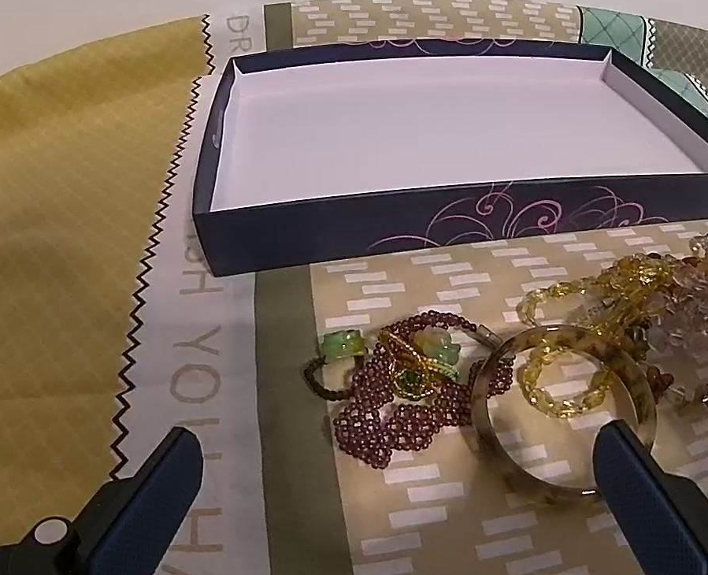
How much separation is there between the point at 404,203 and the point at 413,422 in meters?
0.083

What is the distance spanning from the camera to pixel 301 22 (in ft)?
1.179

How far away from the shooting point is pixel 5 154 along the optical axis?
1.016 feet

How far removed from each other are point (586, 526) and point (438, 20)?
397 millimetres

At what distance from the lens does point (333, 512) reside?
128 millimetres

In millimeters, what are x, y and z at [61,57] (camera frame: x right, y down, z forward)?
(-267, -206, 341)

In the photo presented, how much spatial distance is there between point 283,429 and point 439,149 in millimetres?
175

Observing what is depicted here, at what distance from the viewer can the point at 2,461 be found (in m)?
0.136

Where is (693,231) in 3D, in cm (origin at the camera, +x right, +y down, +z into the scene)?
(17.6, -3.0, 20.6)

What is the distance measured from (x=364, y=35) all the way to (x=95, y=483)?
0.380 metres

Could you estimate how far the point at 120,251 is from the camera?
21.1cm

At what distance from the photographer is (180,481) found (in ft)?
0.309

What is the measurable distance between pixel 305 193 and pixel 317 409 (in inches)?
4.54

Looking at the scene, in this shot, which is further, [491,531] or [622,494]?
[491,531]

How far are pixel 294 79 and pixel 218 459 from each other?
0.262m

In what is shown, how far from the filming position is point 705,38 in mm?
390

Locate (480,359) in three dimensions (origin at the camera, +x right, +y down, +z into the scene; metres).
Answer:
(0.044, 0.025, 0.163)

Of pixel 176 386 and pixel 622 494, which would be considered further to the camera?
pixel 176 386

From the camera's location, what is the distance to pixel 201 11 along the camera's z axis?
0.356 meters

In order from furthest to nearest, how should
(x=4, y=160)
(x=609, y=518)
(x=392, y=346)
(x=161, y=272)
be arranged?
1. (x=4, y=160)
2. (x=161, y=272)
3. (x=392, y=346)
4. (x=609, y=518)

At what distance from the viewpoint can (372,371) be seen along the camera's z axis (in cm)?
15.6

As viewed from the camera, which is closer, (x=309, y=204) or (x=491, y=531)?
(x=491, y=531)

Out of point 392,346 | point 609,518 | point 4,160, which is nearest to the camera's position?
point 609,518
